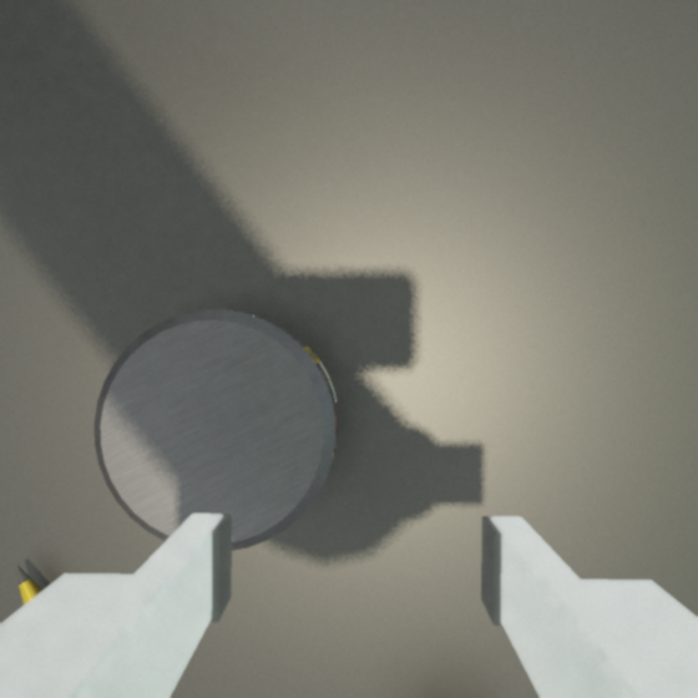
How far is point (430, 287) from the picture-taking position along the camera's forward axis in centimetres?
24.1

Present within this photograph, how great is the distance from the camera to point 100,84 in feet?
0.799

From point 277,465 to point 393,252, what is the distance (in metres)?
0.095

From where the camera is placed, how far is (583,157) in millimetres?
240

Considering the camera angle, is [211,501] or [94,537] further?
[94,537]

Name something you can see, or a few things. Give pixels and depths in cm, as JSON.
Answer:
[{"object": "can", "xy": [216, 425], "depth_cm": 20.7}]

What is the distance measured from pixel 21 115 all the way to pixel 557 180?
0.217 metres

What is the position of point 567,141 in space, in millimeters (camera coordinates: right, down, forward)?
(87, -82, 240)

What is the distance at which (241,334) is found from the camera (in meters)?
0.207

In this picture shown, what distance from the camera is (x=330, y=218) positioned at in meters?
0.242

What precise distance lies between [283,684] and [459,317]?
16.3 cm

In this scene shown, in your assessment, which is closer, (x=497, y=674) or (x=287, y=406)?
(x=287, y=406)

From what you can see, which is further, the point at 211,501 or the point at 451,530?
the point at 451,530

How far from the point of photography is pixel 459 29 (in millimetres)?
241

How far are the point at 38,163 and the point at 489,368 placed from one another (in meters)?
0.199

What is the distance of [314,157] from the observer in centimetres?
24.2

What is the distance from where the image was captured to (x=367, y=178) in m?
0.242

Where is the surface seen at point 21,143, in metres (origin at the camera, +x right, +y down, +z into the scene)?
(-0.132, -0.083, 0.244)
